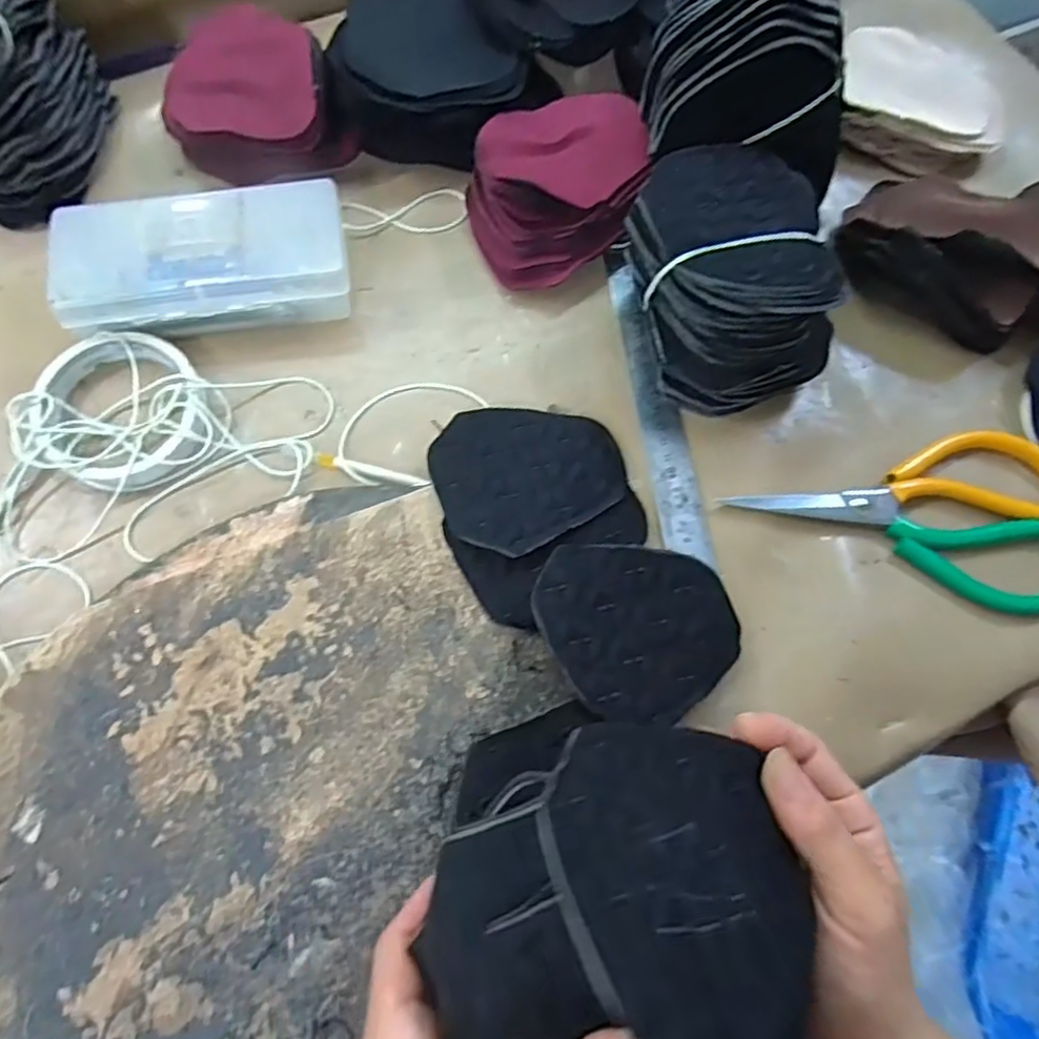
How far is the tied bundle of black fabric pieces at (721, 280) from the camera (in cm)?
37.7
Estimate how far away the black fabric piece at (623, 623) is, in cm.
32.8
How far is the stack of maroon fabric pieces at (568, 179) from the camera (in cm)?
41.8
